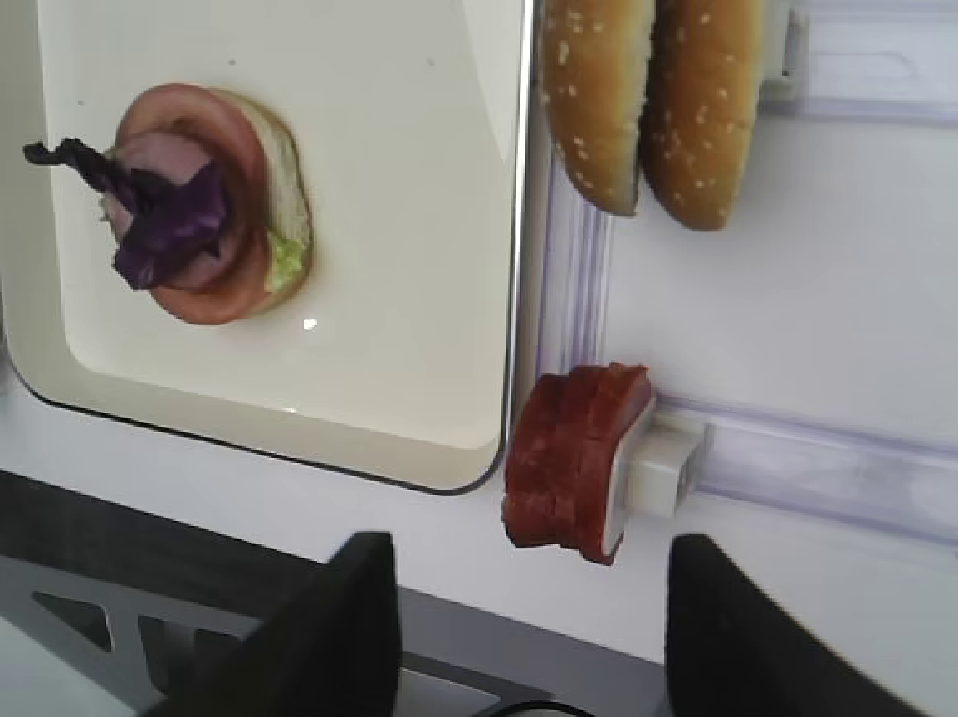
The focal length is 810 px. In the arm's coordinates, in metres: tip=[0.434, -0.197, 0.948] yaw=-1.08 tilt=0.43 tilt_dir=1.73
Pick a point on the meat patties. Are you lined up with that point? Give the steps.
Meat patties: at (571, 457)
Spot straight below the gripper: (736, 354)
Gap right in the image ≈ -0.038 m
Gap up in the image ≈ -0.023 m
Image right, in the arm's axes = (cos(yaw), sin(yaw)) = (cos(-1.08), sin(-1.08)) = (0.471, -0.882)
Image up, in the arm's axes = (-sin(yaw), cos(yaw)) = (0.882, 0.471)
Move = gap right · image right + gap up · image up = -0.038 · (0.471, -0.882) + (-0.023) · (0.882, 0.471) = (-0.038, 0.023) m
Target = tip + move = (0.434, -0.197) + (-0.038, 0.023) = (0.396, -0.174) m
Length of the move = √((-0.038)² + 0.023²) = 0.044 m
Lined up (within 0.02 m)? 0.044 ≥ 0.02, so no
